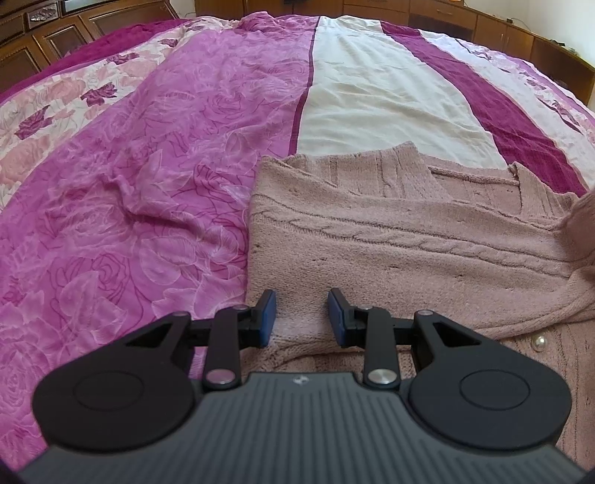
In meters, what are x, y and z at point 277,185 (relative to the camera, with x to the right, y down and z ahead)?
(-0.020, -0.039, 0.239)

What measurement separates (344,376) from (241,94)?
441 millimetres

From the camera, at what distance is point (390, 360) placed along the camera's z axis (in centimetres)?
6.6

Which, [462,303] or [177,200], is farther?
[177,200]

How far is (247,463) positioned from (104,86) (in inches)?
27.13

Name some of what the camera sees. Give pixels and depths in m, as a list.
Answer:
- cardigan (409,238): 0.193 m

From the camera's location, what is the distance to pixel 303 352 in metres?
0.141

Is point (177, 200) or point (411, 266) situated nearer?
point (411, 266)

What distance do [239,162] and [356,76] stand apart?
31.7 centimetres

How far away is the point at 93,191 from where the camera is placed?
0.828 ft

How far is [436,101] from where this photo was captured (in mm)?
398

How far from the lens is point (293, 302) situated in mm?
160

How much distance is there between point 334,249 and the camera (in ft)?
0.616

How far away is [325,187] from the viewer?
9.41 inches

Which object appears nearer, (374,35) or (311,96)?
(311,96)

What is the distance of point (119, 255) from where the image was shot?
19.7 cm

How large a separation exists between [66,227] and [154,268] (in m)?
0.147

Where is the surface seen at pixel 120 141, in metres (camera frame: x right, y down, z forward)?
(-0.259, -0.126, 0.319)
